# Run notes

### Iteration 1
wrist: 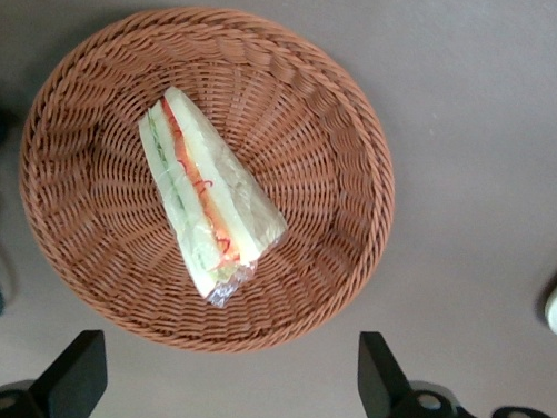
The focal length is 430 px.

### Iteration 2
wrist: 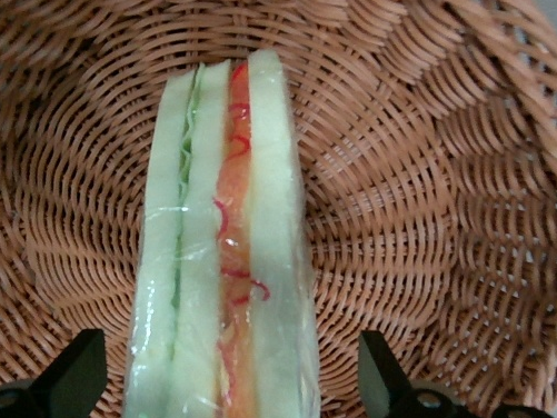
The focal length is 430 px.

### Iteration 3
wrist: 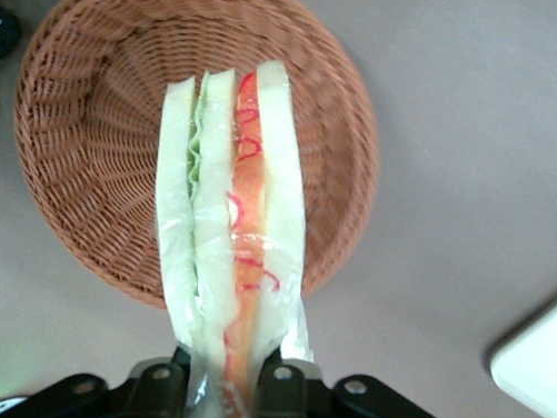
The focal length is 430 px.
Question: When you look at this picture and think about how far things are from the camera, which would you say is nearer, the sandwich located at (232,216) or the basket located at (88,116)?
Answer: The sandwich

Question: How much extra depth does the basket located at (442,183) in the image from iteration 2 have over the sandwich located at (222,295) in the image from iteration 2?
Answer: 6.3 cm

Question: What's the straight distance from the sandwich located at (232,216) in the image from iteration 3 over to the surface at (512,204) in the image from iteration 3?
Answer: 32.1 cm

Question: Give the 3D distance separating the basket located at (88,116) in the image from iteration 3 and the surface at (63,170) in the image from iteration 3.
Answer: 5.4 cm

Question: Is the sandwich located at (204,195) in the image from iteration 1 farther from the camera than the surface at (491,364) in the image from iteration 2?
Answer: Yep

